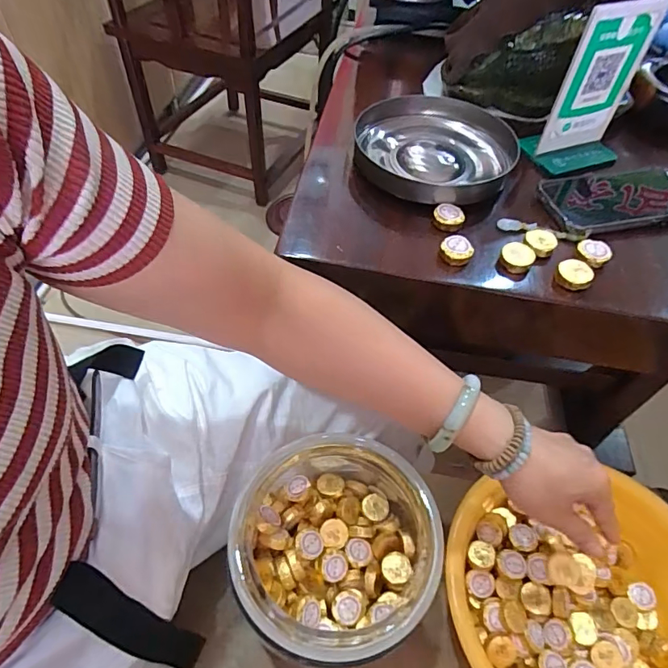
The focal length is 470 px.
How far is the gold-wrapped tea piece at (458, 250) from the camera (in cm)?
44.9
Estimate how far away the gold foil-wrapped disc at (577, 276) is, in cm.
43.8
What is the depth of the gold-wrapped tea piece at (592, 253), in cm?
45.5
